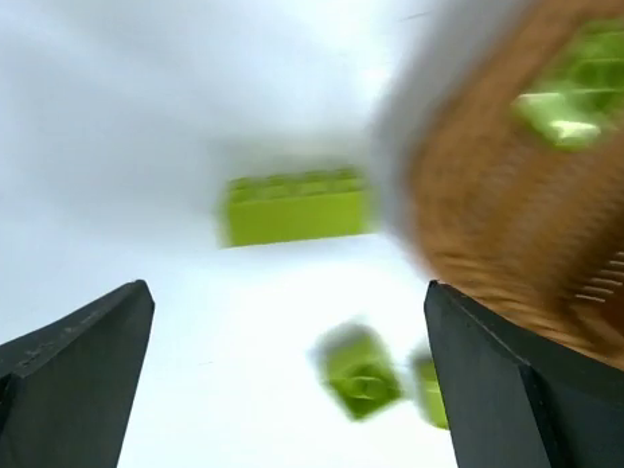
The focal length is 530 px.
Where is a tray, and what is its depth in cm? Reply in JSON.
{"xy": [496, 191], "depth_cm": 24.0}
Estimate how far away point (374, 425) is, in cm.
28.7
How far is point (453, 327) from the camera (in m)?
0.125
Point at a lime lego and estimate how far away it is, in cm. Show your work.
Location: (295, 205)
Edge pixels: (219, 213), (369, 198)
Size in the image = sqrt((369 - 219)**2 + (213 - 198)**2) = 151 px
Physical size ~ 6.2 cm
Depth = focal length * physical size / size in the image = 530 * 6.2 / 151 = 21.8 cm
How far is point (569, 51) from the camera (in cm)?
19.7
